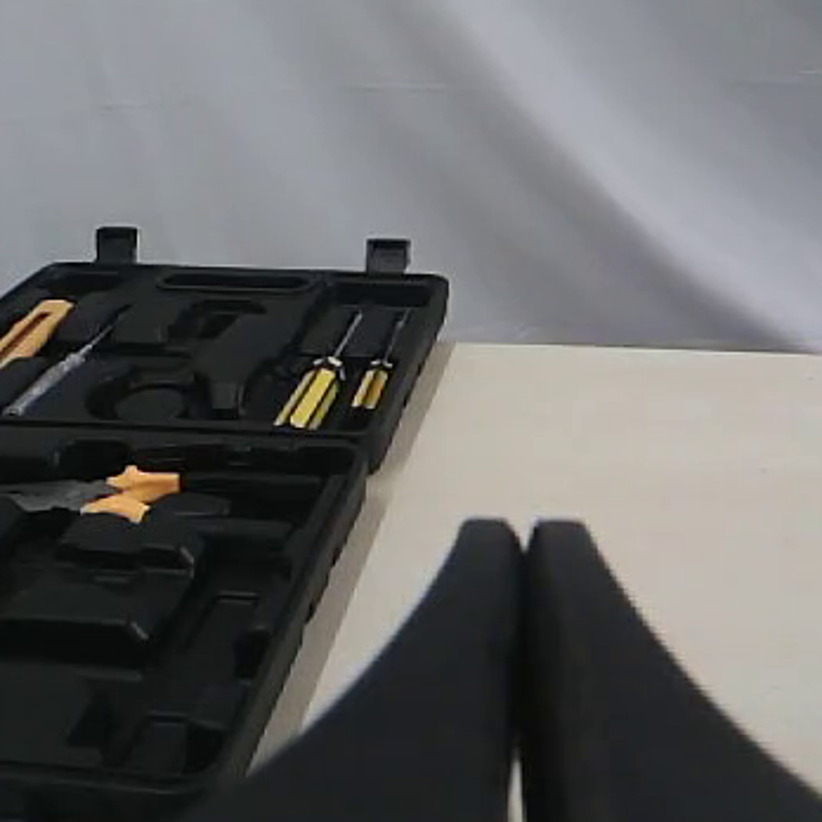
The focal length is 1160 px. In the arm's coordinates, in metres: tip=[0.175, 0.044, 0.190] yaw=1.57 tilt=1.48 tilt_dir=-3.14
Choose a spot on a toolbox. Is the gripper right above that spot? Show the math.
Toolbox: at (249, 702)
Going straight down, the gripper lands: below the picture
Offset right in the picture: about -0.093 m
Offset up in the picture: about 0.213 m
Picture right, in the arm's axes = (cos(yaw), sin(yaw)) = (cos(1.57), sin(1.57)) = (0.001, 1.000)
Picture up, in the arm's axes = (-sin(yaw), cos(yaw)) = (-1.000, 0.001)
Move = offset right * picture right + offset up * picture up = -0.093 * (0.001, 1.000) + 0.213 * (-1.000, 0.001) = (-0.213, -0.093) m
New position = tip + move = (0.175, 0.044) + (-0.213, -0.093) = (-0.038, -0.049) m
Distance to move = sqrt((-0.213)^2 + (-0.093)^2) = 0.232 m
Lined up (within 0.02 m)? 0.232 >= 0.02, so no
